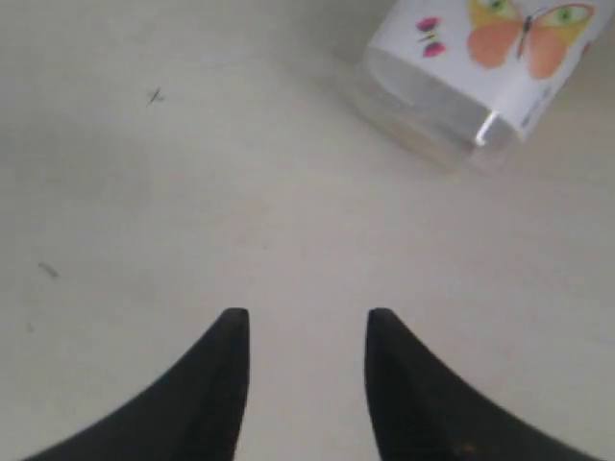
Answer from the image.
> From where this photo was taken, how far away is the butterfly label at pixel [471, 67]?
0.143 metres.
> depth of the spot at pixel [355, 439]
0.210 metres.
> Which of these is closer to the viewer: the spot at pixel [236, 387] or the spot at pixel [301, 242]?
The spot at pixel [236, 387].
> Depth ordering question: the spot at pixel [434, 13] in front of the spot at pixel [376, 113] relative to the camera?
Yes.
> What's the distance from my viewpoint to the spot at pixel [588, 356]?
0.187 metres.
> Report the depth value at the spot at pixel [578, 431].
0.187 metres.
